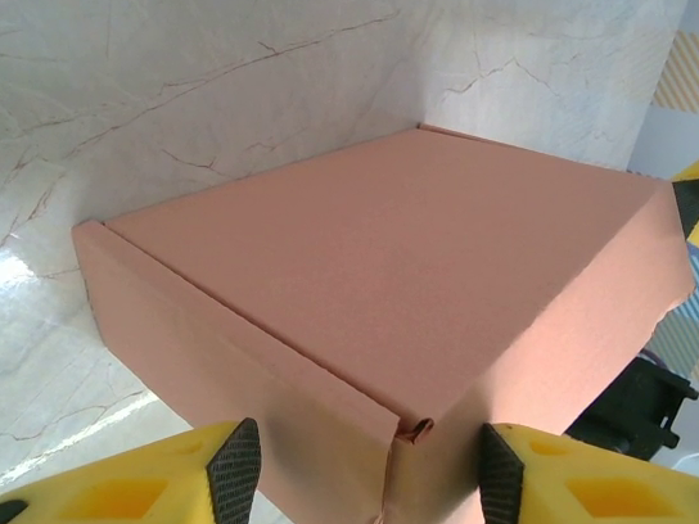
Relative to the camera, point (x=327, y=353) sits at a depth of 8.8 cm.
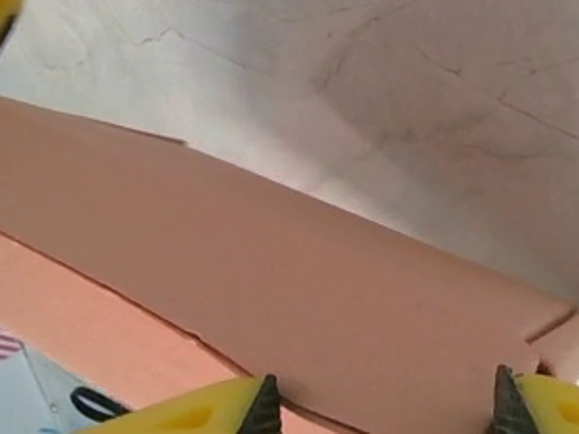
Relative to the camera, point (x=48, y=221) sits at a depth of 13.8 cm.
